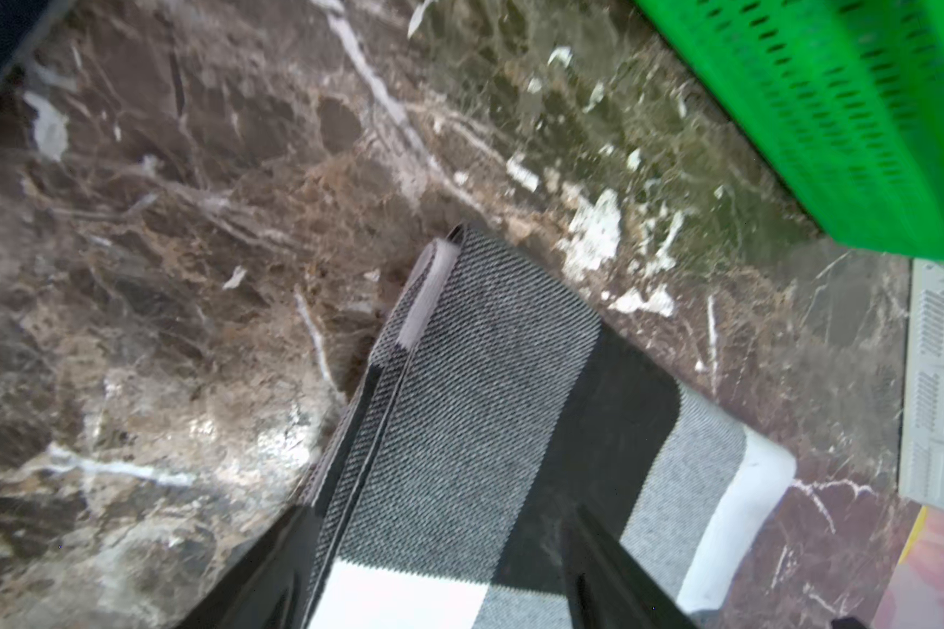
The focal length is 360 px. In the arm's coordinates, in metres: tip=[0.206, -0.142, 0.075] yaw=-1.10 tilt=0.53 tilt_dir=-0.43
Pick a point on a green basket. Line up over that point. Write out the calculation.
Green basket: pixel (837, 76)
Spot straight below the gripper: (392, 450)
Gap right in the picture ≈ 0.176 m
Gap up in the picture ≈ 0.132 m
Picture right, in the arm's axes = (cos(yaw), sin(yaw)) = (cos(-1.10), sin(-1.10)) = (0.454, -0.891)
Picture up, in the arm's axes = (-sin(yaw), cos(yaw)) = (0.891, 0.454)
Move = gap right * picture right + gap up * picture up = 0.176 * (0.454, -0.891) + 0.132 * (0.891, 0.454) = (0.198, -0.097) m
Target = tip + move = (0.206, -0.142) + (0.198, -0.097) = (0.404, -0.239) m
Distance to move = sqrt(0.198^2 + (-0.097)^2) = 0.220 m
Lined up already (within 0.02 m)? 0.220 >= 0.02, so no
